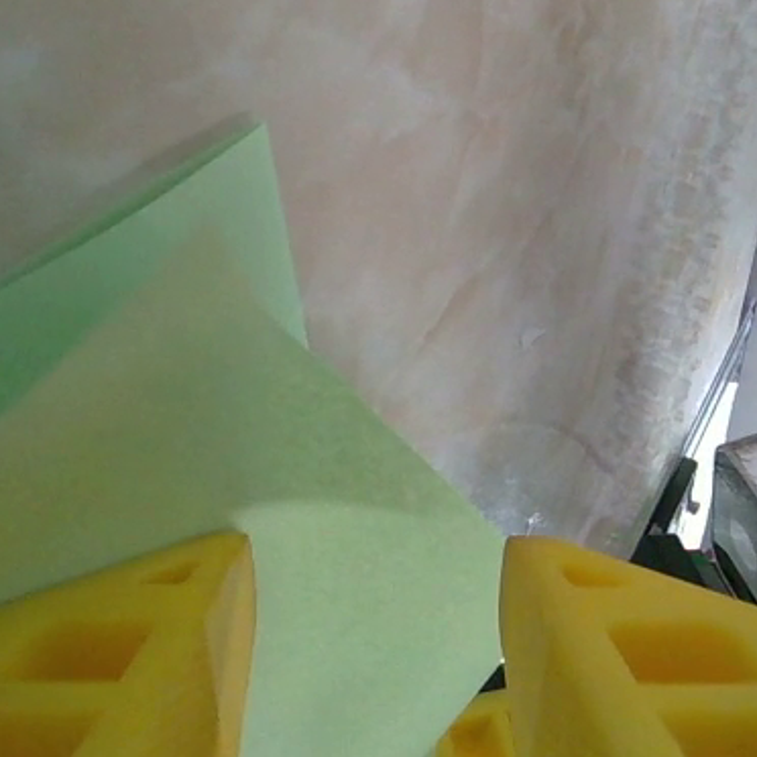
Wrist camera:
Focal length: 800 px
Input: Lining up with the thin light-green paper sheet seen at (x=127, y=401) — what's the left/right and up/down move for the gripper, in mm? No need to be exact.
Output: left by 24 and up by 27
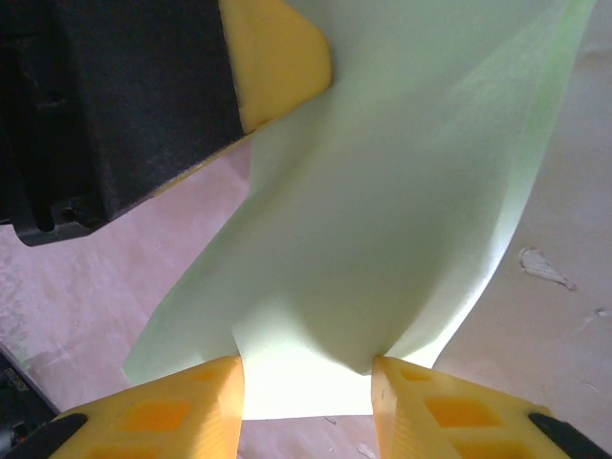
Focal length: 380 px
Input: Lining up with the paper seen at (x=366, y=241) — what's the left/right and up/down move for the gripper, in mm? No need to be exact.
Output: right by 17 and up by 22
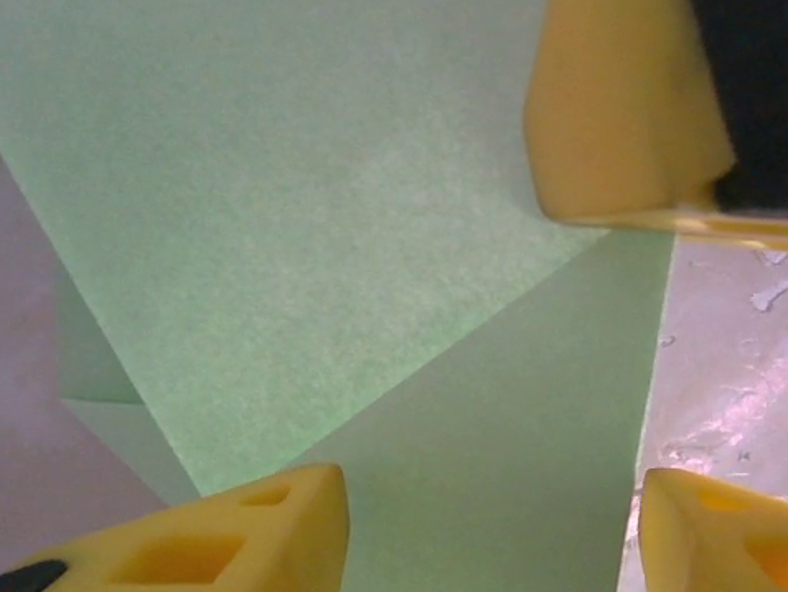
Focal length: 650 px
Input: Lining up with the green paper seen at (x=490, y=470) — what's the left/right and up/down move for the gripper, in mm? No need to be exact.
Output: left by 1 and up by 1
